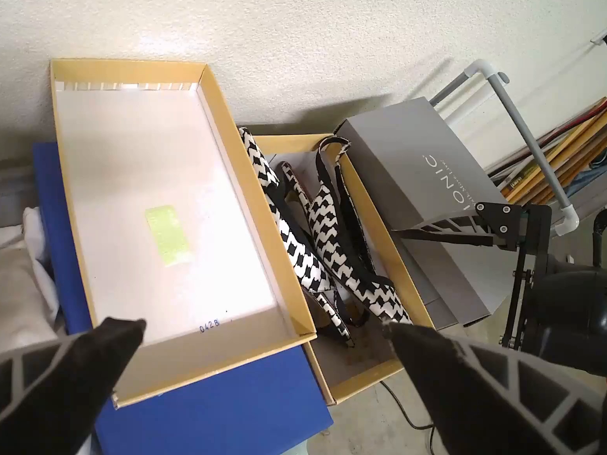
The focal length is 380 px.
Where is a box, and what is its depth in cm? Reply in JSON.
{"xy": [174, 231], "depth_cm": 31.1}
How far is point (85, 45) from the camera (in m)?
0.30
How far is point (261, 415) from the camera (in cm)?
27.6
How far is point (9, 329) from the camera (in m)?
0.25
